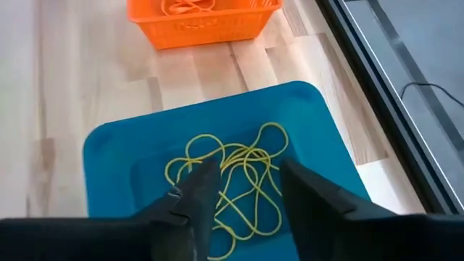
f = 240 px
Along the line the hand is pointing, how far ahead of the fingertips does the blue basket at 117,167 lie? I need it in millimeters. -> 78 millimeters
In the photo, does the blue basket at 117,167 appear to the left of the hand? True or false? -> True
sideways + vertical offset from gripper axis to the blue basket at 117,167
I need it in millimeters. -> 106 millimeters left, then 44 millimeters down
